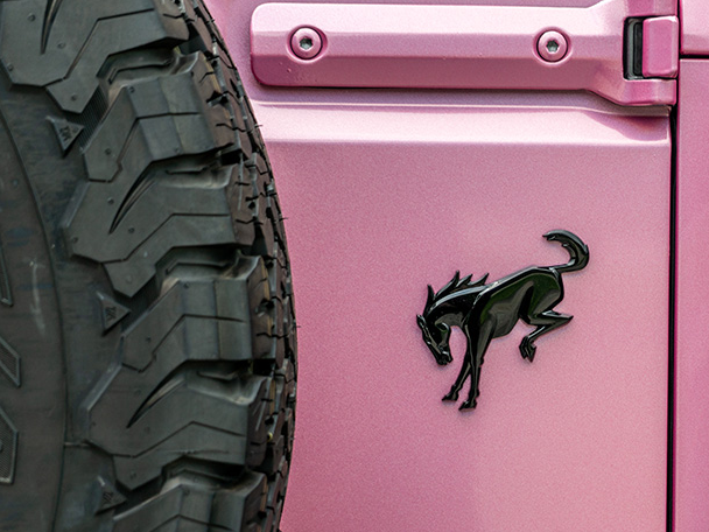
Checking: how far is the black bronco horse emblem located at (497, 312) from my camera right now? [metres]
1.157 m
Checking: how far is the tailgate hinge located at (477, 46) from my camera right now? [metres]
1.153 m
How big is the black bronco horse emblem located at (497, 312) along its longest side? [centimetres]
12.8 cm
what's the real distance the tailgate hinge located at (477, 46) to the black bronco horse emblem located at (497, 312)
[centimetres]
18.3 cm
